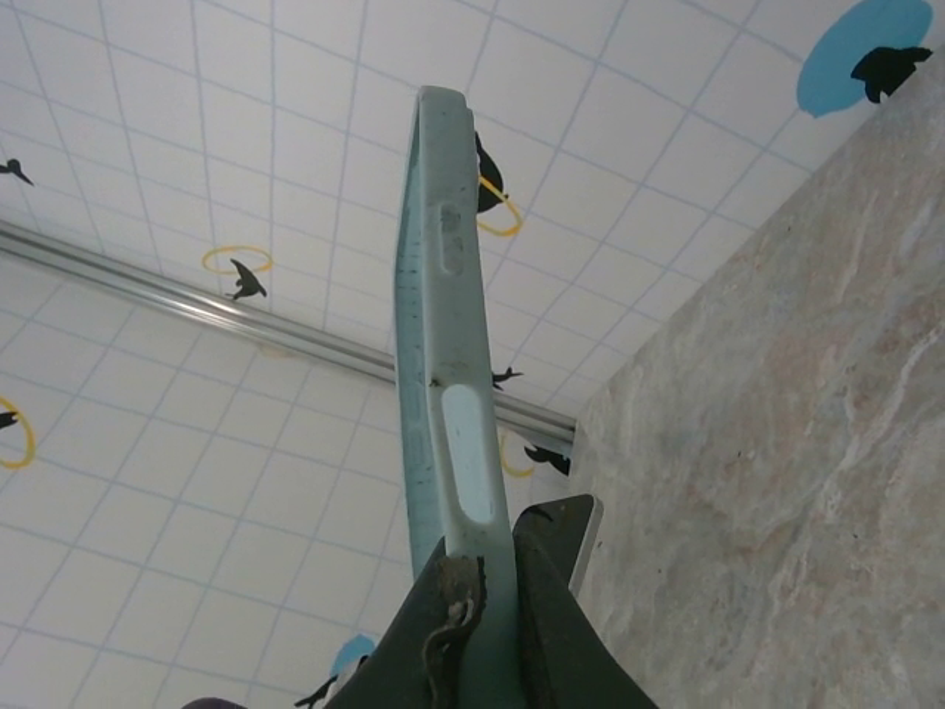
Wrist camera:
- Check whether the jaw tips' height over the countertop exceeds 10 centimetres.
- Yes
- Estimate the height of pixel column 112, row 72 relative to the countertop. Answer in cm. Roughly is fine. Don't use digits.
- Fifty-nine centimetres
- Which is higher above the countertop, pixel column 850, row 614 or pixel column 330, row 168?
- Pixel column 330, row 168
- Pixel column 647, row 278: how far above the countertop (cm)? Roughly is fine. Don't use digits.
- Four centimetres
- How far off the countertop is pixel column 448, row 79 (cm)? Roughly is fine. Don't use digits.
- Twenty-nine centimetres
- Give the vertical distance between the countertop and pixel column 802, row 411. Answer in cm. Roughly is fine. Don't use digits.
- Zero centimetres
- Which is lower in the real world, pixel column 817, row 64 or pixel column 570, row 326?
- Pixel column 817, row 64
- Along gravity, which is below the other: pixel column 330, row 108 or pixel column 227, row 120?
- Pixel column 330, row 108
